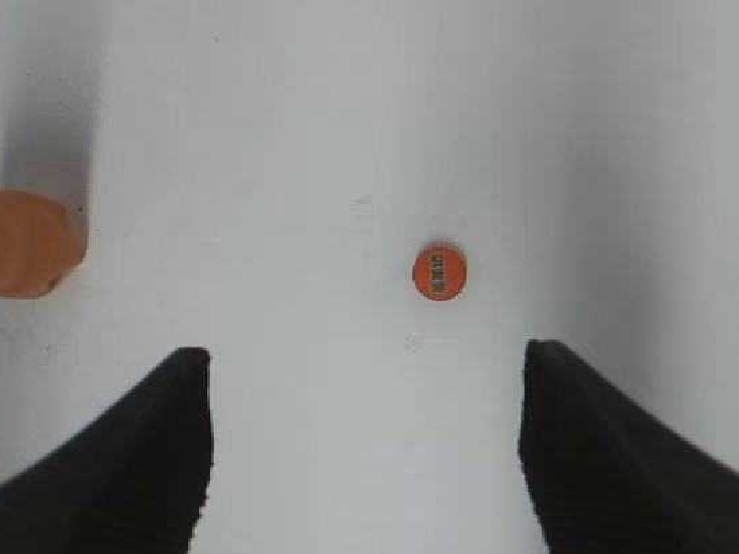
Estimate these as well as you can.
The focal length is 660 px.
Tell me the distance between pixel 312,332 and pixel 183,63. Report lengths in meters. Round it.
0.17

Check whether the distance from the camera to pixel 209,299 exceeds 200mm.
Yes.

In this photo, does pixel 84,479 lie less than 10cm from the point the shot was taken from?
Yes.

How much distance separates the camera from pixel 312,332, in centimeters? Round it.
37

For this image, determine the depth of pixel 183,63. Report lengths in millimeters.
385

